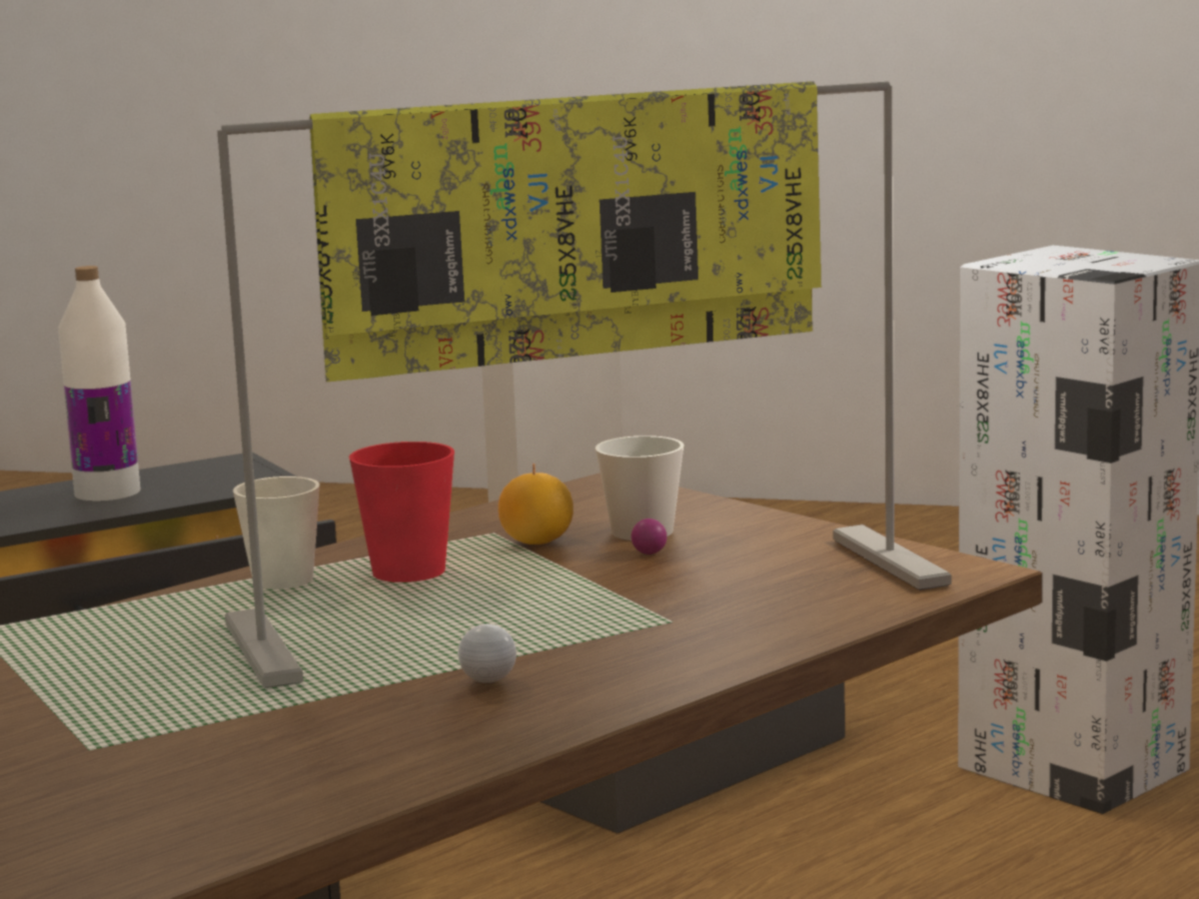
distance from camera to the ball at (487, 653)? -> roughly 1.54 metres
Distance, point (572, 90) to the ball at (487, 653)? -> roughly 3.67 metres
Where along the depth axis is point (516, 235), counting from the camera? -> roughly 1.63 metres
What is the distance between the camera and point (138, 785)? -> roughly 1.40 metres
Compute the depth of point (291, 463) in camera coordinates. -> roughly 5.52 metres
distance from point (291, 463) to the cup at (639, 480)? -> roughly 3.72 metres
